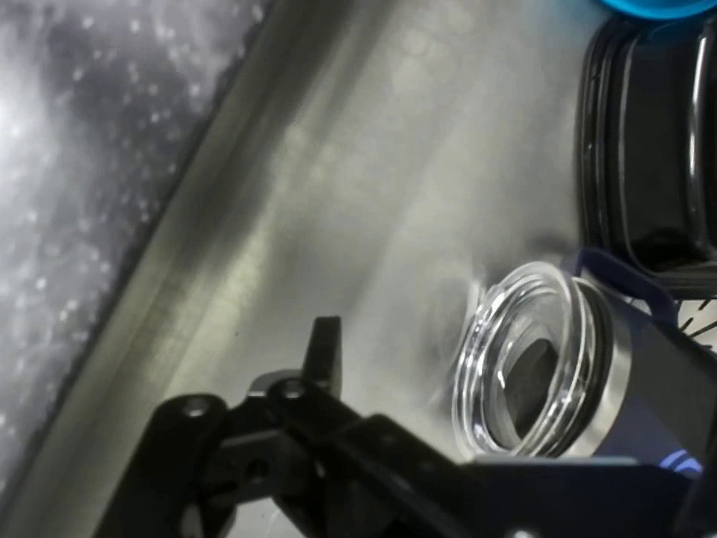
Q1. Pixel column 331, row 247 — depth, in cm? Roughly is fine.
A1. 25 centimeters

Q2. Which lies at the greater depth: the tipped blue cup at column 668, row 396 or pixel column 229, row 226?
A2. Pixel column 229, row 226

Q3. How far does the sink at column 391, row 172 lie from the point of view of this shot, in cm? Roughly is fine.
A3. 25 centimeters

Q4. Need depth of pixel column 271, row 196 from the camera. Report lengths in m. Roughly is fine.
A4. 0.24 meters

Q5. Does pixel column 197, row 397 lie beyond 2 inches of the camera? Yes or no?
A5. Yes

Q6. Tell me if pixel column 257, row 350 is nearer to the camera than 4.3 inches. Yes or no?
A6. No

